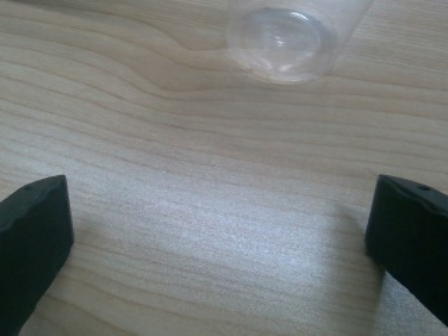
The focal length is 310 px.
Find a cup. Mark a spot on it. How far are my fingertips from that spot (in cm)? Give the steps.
Where the fingertips would meet: at (215, 185), depth: about 11.2 cm
Cup: at (287, 34), depth: about 13.8 cm
Ahead = object depth - fingertip depth = 13.8 - 11.2 = 2.6 cm
Right of the fingertips: about 3.5 cm
Down from the fingertips: about -6.7 cm
Total distance = sqrt(ahead^2 + right^2 + down^2) = sqrt(2.6^2 + 3.5^2 + (-6.7)^2) = 8.0 cm
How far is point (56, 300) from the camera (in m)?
0.090
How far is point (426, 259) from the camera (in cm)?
6.7
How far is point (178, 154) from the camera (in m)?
0.112
